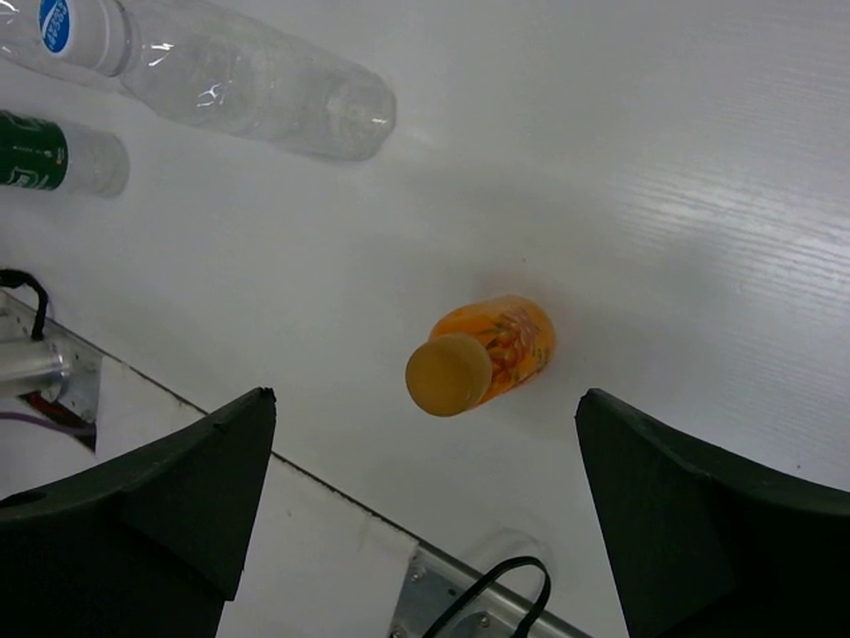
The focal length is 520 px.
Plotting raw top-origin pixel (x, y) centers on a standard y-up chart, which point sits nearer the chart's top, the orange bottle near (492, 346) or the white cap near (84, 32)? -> the orange bottle
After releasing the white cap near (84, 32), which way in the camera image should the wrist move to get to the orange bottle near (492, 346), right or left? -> right
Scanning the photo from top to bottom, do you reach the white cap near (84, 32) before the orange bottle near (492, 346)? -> yes
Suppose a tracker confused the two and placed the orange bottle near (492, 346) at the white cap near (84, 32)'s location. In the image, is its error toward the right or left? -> left
